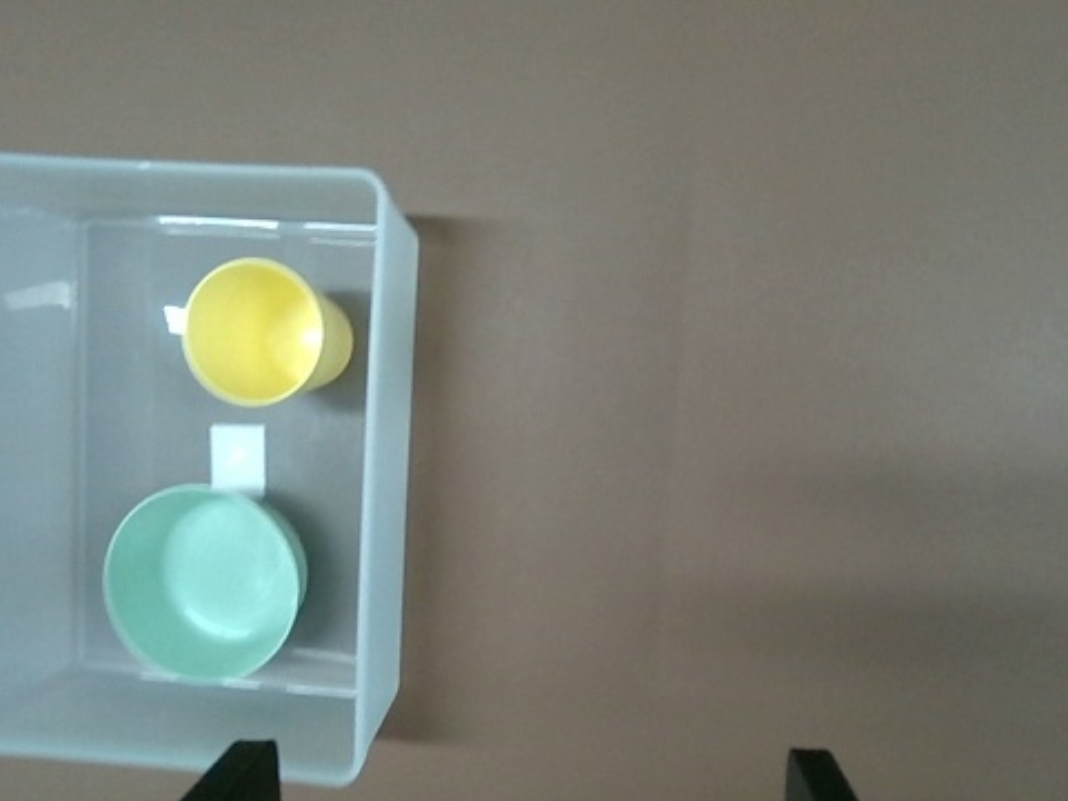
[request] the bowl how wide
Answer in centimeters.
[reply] roughly 11.9 centimetres
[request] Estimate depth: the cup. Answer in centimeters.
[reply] roughly 52.7 centimetres
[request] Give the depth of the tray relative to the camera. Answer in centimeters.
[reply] roughly 49.8 centimetres
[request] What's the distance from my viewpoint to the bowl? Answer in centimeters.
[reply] roughly 55.7 centimetres
